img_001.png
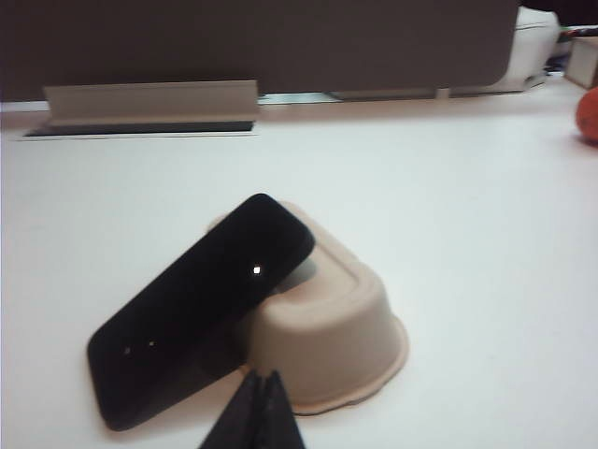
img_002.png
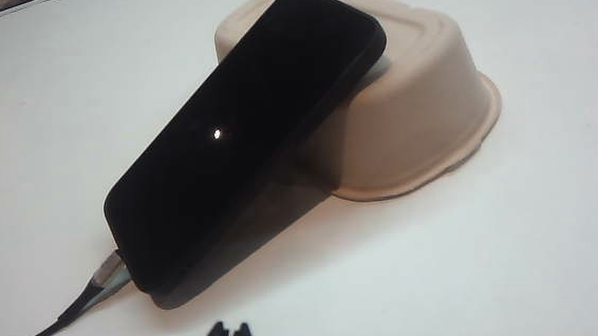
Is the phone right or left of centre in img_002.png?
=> left
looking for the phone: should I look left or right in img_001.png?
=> left
